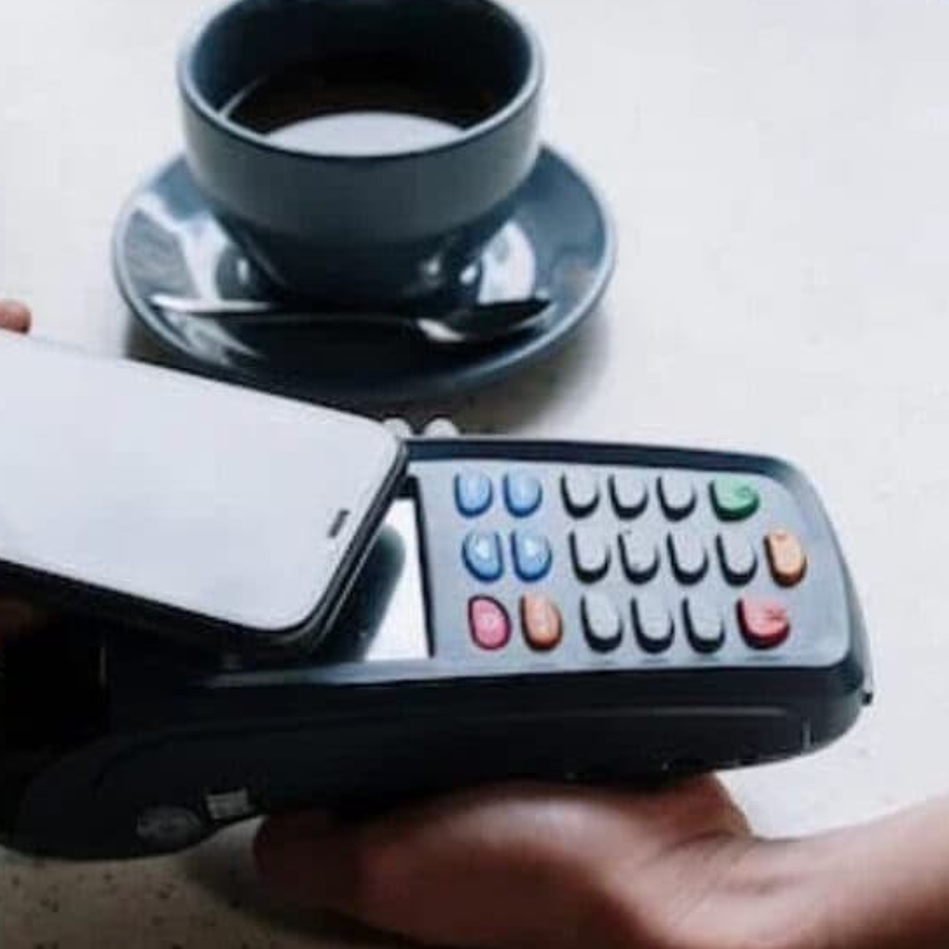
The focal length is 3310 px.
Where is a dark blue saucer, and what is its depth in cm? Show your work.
Pixel: (365, 360)
Opposite edges: (124, 299), (607, 281)
Span in pixels = √((607 − 124)² + (299 − 281)²) = 483 px
Physical span ≈ 12.3 cm
Distance = focal length × physical span / span in pixels = 3310 × 12.3 / 483 = 84.3 cm
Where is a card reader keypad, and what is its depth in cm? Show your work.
Pixel: (625, 564)
Opposite edges: (430, 550), (839, 581)
Span in pixels = √((839 − 430)² + (581 − 550)²) = 410 px
Physical span ≈ 8.7 cm
Distance = focal length × physical span / span in pixels = 3310 × 8.7 / 410 = 70.2 cm
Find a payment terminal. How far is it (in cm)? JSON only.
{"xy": [447, 658], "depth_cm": 68.2}
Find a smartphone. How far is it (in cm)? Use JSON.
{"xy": [84, 478], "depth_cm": 70.5}
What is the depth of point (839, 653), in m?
0.68
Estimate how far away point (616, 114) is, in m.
0.91
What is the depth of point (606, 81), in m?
0.92
